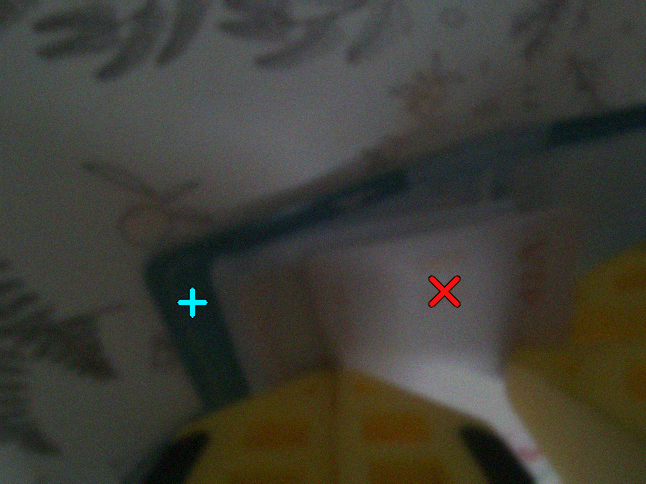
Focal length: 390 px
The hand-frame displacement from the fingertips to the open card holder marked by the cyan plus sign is 1 in left, 1 in up and 0 in back.
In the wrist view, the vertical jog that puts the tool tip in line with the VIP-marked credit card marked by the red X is 1 in up.
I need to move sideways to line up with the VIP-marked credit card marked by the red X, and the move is 1 in right.
